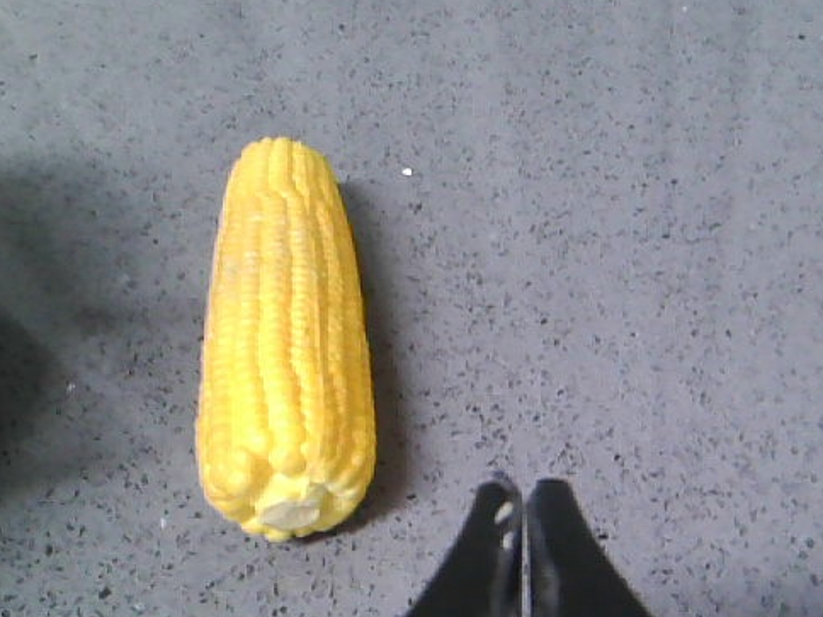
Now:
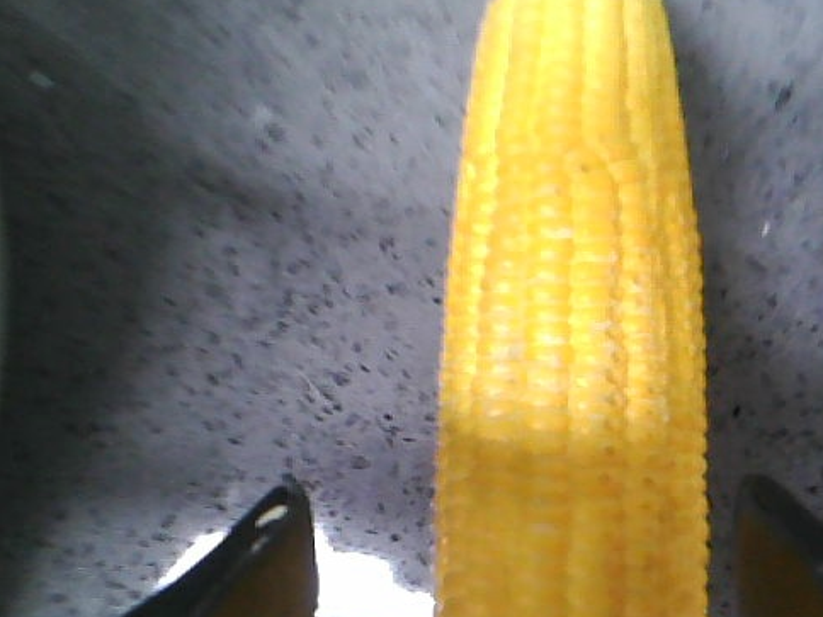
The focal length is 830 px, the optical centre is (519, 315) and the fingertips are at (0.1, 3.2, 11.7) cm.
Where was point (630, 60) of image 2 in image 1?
[294, 163]
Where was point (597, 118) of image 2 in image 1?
[275, 179]
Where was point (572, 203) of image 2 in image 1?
[262, 207]
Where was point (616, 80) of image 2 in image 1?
[286, 168]
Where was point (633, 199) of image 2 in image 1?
[294, 203]
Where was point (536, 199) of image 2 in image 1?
[245, 211]
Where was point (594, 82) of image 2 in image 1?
[274, 169]
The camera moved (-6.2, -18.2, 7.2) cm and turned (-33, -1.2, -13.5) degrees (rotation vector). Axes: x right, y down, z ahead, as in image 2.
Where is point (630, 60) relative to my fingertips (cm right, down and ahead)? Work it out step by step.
Same point in image 1: (294, 163)
Lens distortion: small
With the camera's turn undone = (294, 163) rotated by (33, 1.2, 13.5) degrees = (360, -538)
Shift in y = -538 - 60 = -598 px
Pixels from centre = -538 - 315 = -853 px
Depth = (focal length * move down - pixels from centre * move ahead) / shift = (830 * (-18.2) - (-853) * 7.2) / (-598) = (-15106 - (-6141.6)) / (-598) = -8964.4 / (-598) = 15.0 cm
Right of the camera = (x - centre x) * depth / focal length = (630 - 519) * 15.0 / 830 = 2.0 cm
Down from the camera = (y - centre y) * depth / focal length = (60 - 315) * 15.0 / 830 = -4.6 cm
From the fingertips = (right, down, depth) - fingertips = (2.0, -4.6, 15.0) - (0.1, 3.2, 11.7) = (1.9, -7.8, 3.3) cm
Would closing now pinch that exact spot? no
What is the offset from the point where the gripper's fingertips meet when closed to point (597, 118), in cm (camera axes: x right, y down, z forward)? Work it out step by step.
Same point in image 1: (275, 179)
Lens distortion: small
With the camera's turn undone = (275, 179) rotated by (33, 1.2, 13.5) degrees = (333, -515)
Shift in y = -515 - 118 = -633 px
Pixels from centre = -515 - 315 = -830 px
Depth = (focal length * move down - pixels from centre * move ahead) / shift = (830 * (-18.2) - (-830) * 7.2) / (-633) = (-15106 - (-5976)) / (-633) = -9130 / (-633) = 14.4 cm
Right of the camera = (x - centre x) * depth / focal length = (597 - 519) * 14.4 / 830 = 1.4 cm
Down from the camera = (y - centre y) * depth / focal length = (118 - 315) * 14.4 / 830 = -3.4 cm
From the fingertips = (right, down, depth) - fingertips = (1.4, -3.4, 14.4) - (0.1, 3.2, 11.7) = (1.3, -6.6, 2.7) cm
Would closing now pinch that exact spot? no
